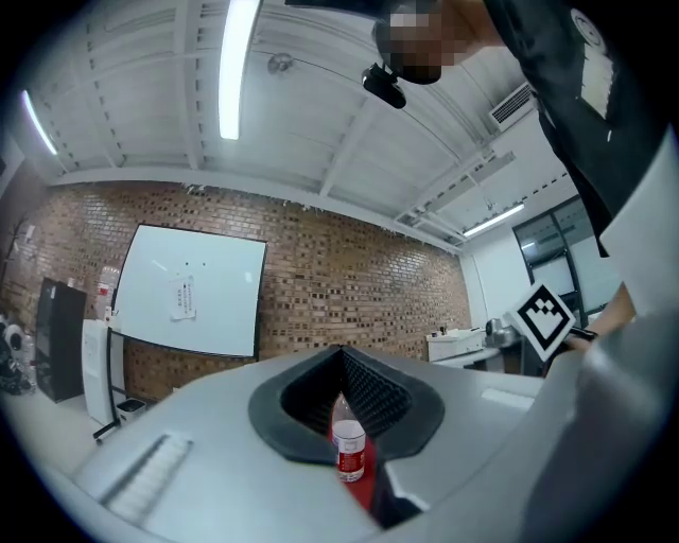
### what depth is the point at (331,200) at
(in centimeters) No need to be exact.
214 cm

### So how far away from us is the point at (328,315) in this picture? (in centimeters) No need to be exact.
163 cm

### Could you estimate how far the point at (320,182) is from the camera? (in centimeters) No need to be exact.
214 cm

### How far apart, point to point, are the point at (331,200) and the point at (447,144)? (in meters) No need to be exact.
1.71 m

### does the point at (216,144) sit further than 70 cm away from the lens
Yes

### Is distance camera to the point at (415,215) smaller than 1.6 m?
No

